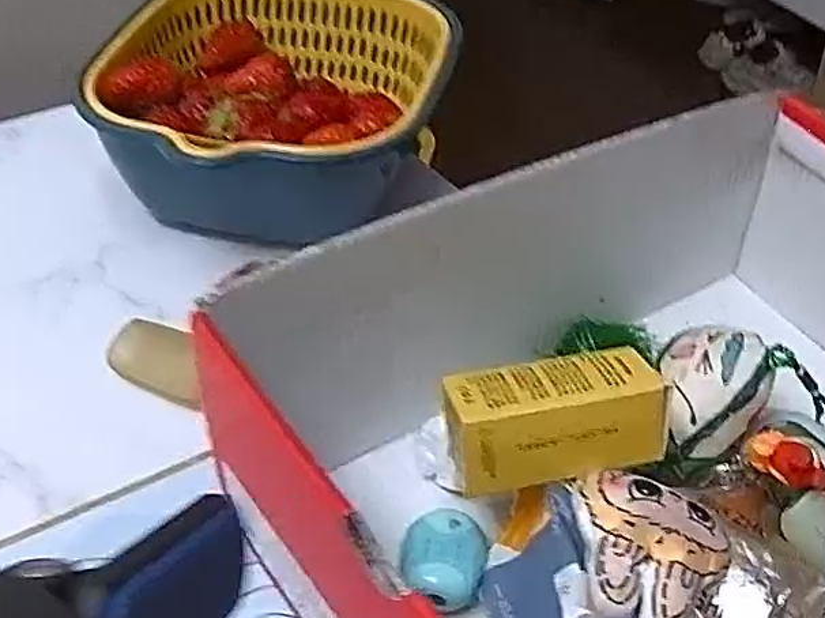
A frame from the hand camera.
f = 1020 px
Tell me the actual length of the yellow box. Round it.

3 inches

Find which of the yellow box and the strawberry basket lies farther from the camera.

the strawberry basket

